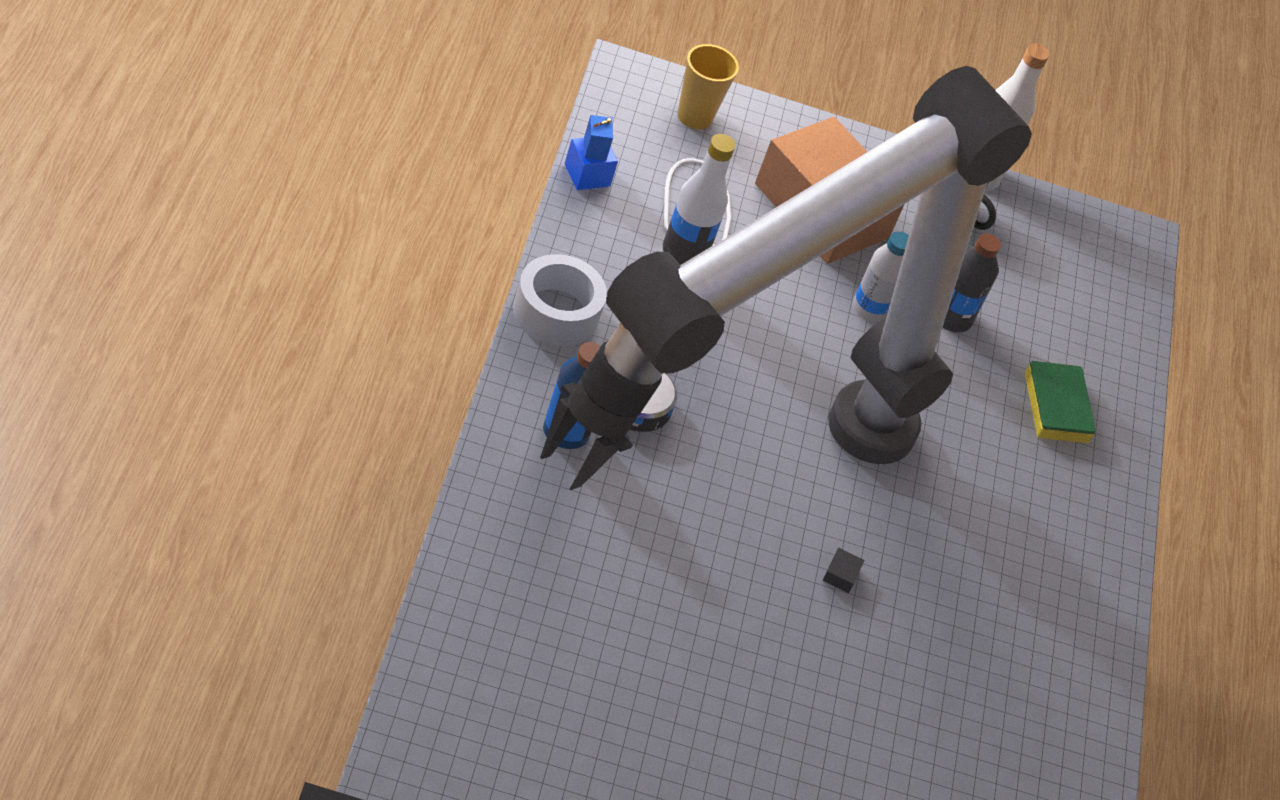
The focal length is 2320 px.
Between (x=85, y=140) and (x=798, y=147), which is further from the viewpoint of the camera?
(x=85, y=140)

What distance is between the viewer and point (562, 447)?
271.8 centimetres

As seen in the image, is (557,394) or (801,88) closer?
(557,394)

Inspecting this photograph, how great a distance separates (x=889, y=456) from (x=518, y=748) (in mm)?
629

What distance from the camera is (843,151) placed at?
302.8cm

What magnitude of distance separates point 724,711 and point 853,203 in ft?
1.933

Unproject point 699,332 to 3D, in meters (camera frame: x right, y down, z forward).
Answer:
(0.059, -0.067, 2.301)

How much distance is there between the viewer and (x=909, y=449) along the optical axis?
2.816 m

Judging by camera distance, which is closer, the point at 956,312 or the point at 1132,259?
the point at 956,312

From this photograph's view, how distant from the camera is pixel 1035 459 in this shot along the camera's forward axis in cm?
287.6

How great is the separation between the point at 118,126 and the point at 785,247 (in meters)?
1.782

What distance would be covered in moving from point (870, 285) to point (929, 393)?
23.4cm

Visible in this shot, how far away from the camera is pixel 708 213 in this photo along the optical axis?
9.249 ft

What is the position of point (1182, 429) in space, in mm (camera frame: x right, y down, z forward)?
(907, 49, 3878)

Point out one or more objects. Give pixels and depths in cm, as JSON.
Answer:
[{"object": "bottle", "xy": [700, 204], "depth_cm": 281.3}, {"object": "block", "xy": [843, 570], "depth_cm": 267.2}]

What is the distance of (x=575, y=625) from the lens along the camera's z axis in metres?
2.565

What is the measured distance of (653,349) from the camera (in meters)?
2.288

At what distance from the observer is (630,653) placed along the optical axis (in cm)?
255.8
